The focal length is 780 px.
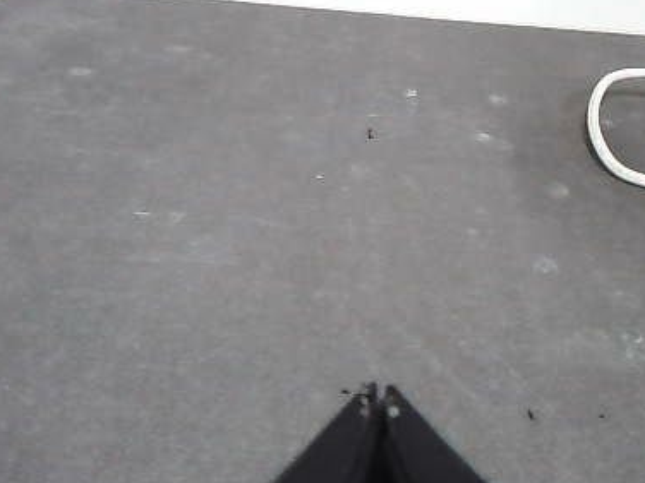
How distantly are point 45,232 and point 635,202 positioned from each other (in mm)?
323

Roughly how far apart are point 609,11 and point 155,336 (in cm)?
58.7

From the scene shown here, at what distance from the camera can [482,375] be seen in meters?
0.315

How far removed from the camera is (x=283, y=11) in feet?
2.409

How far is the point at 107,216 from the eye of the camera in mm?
408

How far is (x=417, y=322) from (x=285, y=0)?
485 millimetres

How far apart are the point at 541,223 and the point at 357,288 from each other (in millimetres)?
123

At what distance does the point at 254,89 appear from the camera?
565mm

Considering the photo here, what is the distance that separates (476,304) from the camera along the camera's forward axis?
14.01 inches

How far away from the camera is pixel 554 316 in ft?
1.152

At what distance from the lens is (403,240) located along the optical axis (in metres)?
0.400

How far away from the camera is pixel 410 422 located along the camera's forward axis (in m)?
0.113

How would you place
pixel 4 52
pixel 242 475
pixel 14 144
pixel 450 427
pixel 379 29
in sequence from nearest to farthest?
pixel 242 475
pixel 450 427
pixel 14 144
pixel 4 52
pixel 379 29

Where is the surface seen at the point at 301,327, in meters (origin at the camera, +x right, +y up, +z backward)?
(-0.009, -0.038, -0.337)

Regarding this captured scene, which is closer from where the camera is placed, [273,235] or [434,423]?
[434,423]

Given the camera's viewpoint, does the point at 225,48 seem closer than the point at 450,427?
No

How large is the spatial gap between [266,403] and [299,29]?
45.9 cm

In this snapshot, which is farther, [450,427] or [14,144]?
[14,144]

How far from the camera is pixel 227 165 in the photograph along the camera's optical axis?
463mm

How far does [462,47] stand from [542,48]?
0.073 meters

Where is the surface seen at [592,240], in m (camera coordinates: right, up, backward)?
(0.144, 0.001, -0.407)

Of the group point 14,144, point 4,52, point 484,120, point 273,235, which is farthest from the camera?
point 4,52

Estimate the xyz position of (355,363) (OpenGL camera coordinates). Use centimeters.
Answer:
(1.4, -5.1, -31.9)
